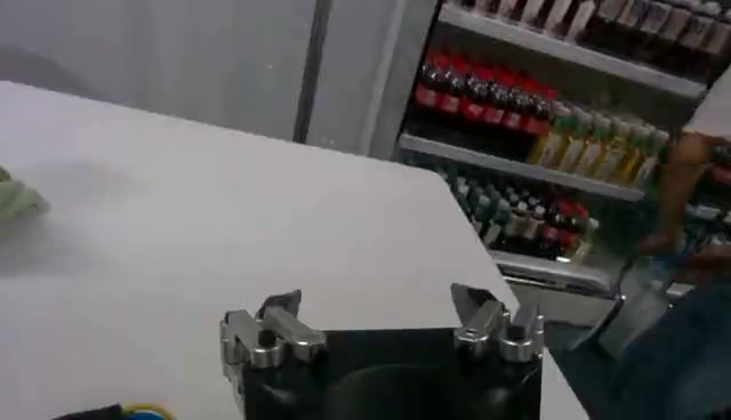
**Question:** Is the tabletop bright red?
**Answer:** No, it's white.

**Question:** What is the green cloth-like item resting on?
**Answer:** The table.

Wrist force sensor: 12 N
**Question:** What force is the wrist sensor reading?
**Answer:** The wrist force sensor reads 12 N.

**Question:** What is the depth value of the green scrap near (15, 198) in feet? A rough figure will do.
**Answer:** 1

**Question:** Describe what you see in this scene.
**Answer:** A mostly bare white table fills much of the view, with a black and metal gripper at the bottom edge. Behind it are shelves stocked with rows of bottled drinks, and a blurry person is at the right. A piece of green cloth-like material is at the left.

